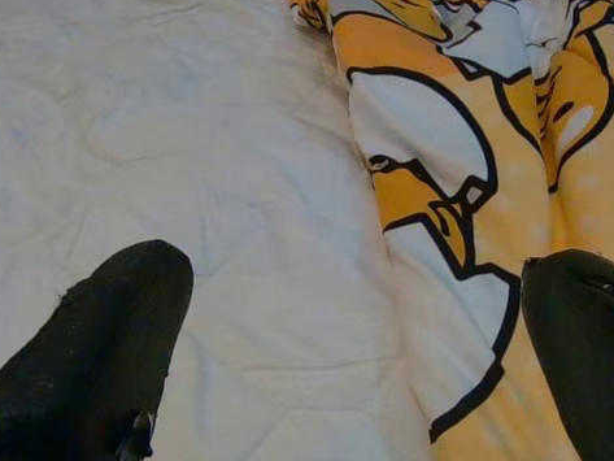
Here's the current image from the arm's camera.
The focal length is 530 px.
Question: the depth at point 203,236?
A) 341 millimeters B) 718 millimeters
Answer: A) 341 millimeters

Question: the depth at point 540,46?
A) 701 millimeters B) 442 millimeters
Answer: B) 442 millimeters

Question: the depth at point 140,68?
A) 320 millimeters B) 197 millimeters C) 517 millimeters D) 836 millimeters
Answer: C) 517 millimeters

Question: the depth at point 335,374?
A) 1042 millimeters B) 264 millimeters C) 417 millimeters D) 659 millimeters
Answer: B) 264 millimeters

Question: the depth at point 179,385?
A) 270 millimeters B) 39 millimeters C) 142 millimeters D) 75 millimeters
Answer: A) 270 millimeters

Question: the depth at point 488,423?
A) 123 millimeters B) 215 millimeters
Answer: B) 215 millimeters

